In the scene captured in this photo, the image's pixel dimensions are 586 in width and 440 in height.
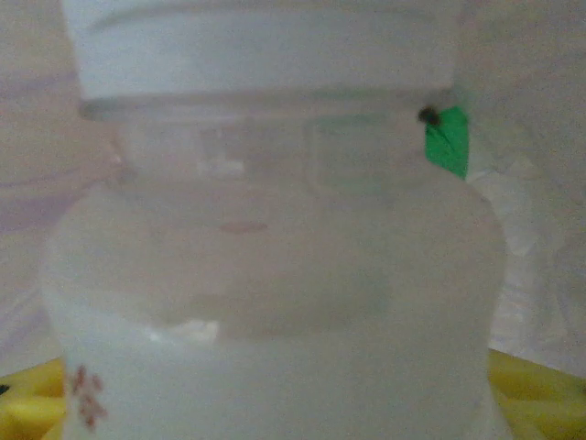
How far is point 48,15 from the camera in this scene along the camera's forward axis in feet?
0.631

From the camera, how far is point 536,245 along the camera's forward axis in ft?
0.543

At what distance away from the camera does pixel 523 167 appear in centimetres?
16.1

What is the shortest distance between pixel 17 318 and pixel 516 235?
11.77 inches

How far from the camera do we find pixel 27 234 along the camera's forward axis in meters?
0.226

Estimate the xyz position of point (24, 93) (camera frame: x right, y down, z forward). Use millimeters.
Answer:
(-152, -72, 203)

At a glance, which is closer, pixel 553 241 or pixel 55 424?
pixel 55 424

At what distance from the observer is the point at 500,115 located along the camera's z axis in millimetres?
159

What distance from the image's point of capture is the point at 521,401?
60 millimetres

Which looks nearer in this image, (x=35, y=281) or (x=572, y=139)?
(x=572, y=139)

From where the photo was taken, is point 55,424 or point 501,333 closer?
point 55,424

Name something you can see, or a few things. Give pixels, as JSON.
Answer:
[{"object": "white cap", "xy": [265, 55]}]

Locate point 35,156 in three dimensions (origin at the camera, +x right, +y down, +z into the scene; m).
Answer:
(-0.152, -0.038, 0.211)

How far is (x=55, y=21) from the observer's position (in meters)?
0.194

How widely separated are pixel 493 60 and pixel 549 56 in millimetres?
22

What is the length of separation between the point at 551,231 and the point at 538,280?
0.078 ft

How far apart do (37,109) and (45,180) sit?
41 millimetres

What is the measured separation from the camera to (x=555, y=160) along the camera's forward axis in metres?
0.158
